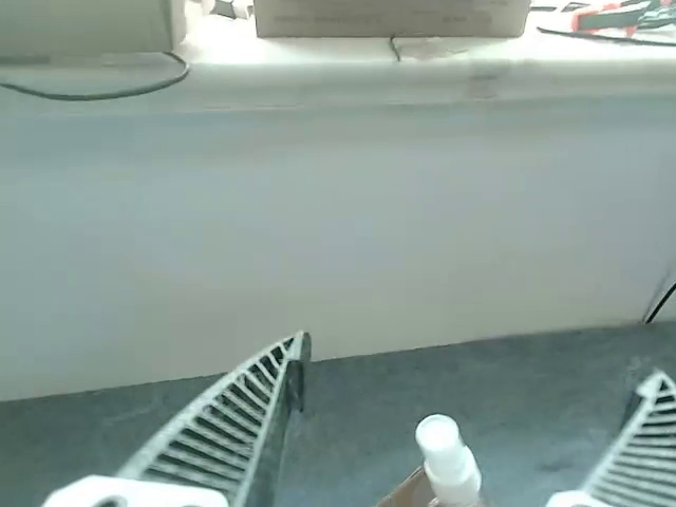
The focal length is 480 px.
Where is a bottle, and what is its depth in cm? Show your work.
Pixel: (451, 469)
Edge pixels: (424, 467), (473, 457)
Apparent size = √((473 - 424)² + (467 - 457)²) = 50 px
True size ≈ 2.2 cm
Distance = focal length · true size / apparent size = 480 · 2.2 / 50 = 21.1 cm
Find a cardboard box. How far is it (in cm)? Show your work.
Pixel: (280, 18)
Edge pixels: (256, 18), (525, 18)
Apparent size = 525 - 256 = 269 px
True size ≈ 18.1 cm
Distance = focal length · true size / apparent size = 480 · 18.1 / 269 = 32.3 cm
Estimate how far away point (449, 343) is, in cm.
45.3
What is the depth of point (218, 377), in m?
0.42
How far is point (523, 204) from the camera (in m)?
0.37
